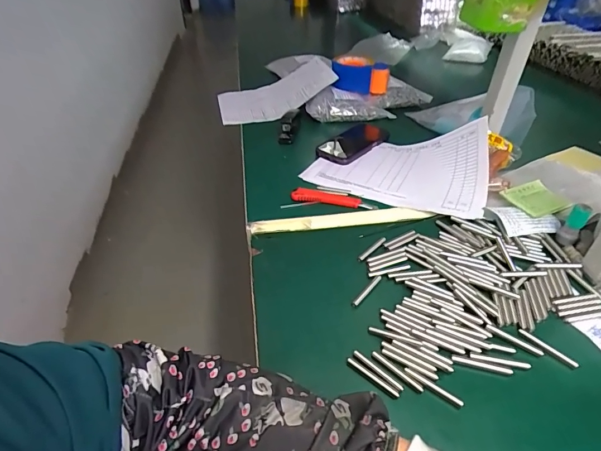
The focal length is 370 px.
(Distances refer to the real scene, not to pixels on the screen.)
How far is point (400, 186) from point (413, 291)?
0.242m

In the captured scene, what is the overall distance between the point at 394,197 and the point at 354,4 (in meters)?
2.031

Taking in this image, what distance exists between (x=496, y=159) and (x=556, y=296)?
0.962ft

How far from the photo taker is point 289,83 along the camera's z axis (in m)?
1.019

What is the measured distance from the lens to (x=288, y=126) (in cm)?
78.4

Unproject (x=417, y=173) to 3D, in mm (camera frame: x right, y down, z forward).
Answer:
(211, -94, 674)

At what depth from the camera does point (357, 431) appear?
0.275 meters

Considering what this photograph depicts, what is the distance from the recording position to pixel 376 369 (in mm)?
377

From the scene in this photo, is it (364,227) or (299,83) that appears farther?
(299,83)

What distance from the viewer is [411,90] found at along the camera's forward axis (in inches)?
37.41

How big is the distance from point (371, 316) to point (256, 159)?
1.647 ft

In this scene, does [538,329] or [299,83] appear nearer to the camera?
[538,329]

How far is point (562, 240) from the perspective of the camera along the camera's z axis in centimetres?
52.8

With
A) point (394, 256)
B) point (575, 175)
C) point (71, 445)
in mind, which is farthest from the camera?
point (575, 175)

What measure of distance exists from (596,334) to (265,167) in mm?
611

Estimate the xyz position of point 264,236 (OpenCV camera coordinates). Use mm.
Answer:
(-52, 16, 546)

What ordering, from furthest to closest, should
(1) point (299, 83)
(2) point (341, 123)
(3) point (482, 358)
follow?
1. (1) point (299, 83)
2. (2) point (341, 123)
3. (3) point (482, 358)

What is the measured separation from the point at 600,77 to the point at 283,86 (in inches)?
35.00

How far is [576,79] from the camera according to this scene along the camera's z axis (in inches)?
45.79

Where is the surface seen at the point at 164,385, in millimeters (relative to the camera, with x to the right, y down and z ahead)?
(-100, 117, 274)

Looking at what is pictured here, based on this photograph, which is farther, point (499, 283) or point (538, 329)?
point (499, 283)

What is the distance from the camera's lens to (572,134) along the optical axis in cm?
105.8

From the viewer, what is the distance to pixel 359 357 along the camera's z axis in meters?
0.388
